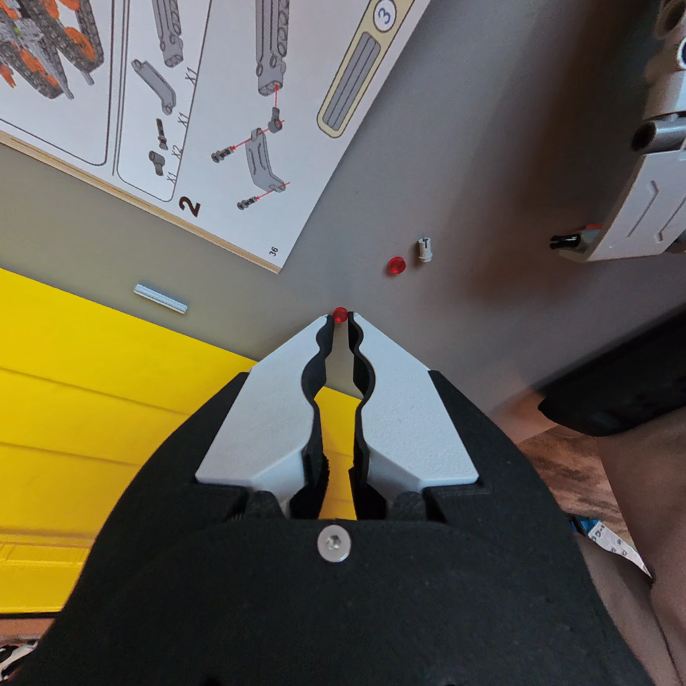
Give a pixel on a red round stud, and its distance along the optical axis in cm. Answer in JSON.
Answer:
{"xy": [340, 314], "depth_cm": 14.9}

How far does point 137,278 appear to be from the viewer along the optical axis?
0.136 metres

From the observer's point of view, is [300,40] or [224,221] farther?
[224,221]

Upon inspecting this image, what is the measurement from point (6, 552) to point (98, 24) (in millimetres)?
306

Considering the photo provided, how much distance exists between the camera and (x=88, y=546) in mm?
86

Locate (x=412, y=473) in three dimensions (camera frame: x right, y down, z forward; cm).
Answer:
(1.6, 2.9, 6.5)

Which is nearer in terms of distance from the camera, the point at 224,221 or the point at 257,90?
the point at 257,90

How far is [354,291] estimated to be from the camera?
148 millimetres

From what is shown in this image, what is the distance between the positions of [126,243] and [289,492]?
12.5cm

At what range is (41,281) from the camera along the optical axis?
0.135m

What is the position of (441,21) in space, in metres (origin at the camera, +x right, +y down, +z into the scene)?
(0.028, -0.093, 0.083)

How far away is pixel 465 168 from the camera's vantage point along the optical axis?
4.33 inches

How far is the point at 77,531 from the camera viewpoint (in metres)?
0.084

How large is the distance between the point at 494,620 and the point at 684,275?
20.4 cm

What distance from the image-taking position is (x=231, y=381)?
92 mm

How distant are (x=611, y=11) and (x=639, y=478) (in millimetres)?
272

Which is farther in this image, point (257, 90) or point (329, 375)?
point (329, 375)

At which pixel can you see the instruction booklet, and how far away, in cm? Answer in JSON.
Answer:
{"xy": [222, 111], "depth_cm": 9.3}

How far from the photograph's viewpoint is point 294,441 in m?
0.073
